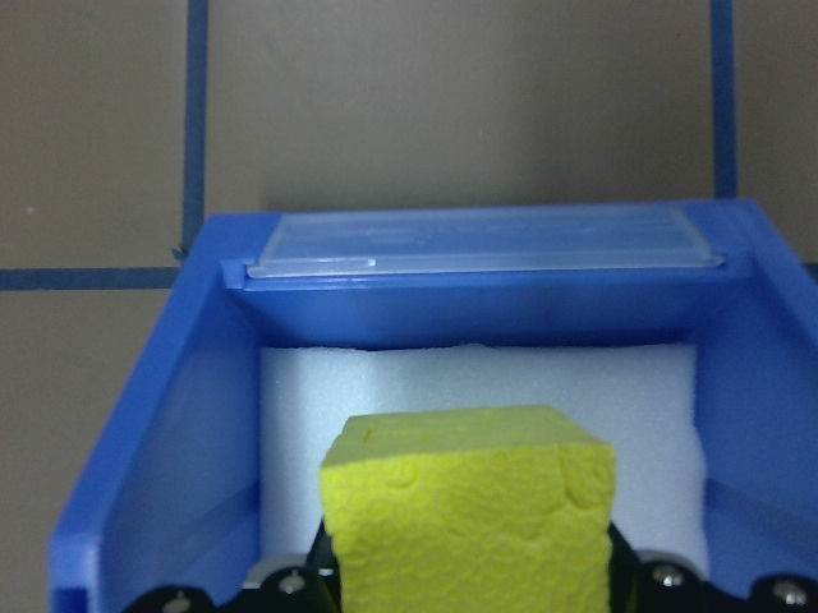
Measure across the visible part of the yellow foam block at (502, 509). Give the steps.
True size ≈ 5.8 cm
Endpoints: (324, 509), (610, 509)
Size in pixels = 610 - 324 = 286 px
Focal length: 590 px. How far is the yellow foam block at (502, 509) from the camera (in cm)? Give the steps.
Distance from the camera = focal length * true size / size in pixels = 590 * 5.8 / 286 = 12.0 cm
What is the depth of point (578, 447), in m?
0.120
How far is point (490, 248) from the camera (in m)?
0.195
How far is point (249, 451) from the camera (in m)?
0.217
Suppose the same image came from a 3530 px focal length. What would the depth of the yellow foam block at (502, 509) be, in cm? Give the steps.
Distance from the camera = focal length * true size / size in pixels = 3530 * 5.8 / 286 = 71.6 cm
